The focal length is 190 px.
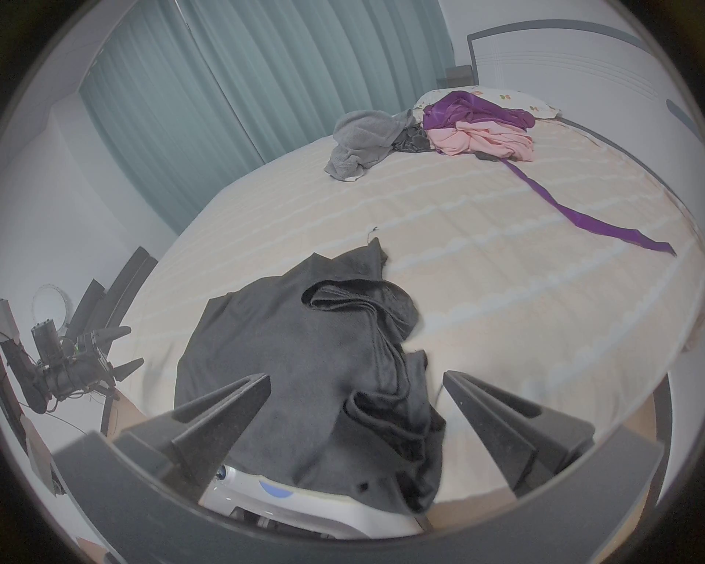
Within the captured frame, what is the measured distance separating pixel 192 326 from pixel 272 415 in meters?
0.261

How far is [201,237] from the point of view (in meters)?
0.580

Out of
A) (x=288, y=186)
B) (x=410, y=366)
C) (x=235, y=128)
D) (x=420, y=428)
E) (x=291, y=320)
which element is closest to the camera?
(x=420, y=428)

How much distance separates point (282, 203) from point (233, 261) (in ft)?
0.631

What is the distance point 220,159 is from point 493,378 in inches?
82.62

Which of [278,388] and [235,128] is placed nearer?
[278,388]

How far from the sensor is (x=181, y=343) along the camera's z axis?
0.258 m

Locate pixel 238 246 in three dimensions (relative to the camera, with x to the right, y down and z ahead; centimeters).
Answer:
(-25.6, -8.1, 38.5)

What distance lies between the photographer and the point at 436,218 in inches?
9.02

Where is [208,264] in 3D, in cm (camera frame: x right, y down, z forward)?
(-35.3, -4.3, 39.6)

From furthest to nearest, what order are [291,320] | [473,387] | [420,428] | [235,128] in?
[235,128] → [291,320] → [420,428] → [473,387]

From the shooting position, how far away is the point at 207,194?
1539 millimetres

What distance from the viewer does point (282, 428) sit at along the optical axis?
124mm

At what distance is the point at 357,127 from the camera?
0.373 m

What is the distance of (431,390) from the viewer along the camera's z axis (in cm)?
12.0

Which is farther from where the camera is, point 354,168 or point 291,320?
point 354,168

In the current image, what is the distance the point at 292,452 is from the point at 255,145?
1860 mm

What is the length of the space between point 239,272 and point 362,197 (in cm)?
25.8

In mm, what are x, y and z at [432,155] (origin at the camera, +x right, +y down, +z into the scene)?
(180, -285, 360)

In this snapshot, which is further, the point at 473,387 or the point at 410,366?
the point at 410,366

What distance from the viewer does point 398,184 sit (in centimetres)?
31.4

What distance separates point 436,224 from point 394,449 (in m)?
0.234

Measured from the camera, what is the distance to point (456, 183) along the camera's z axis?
0.868 ft
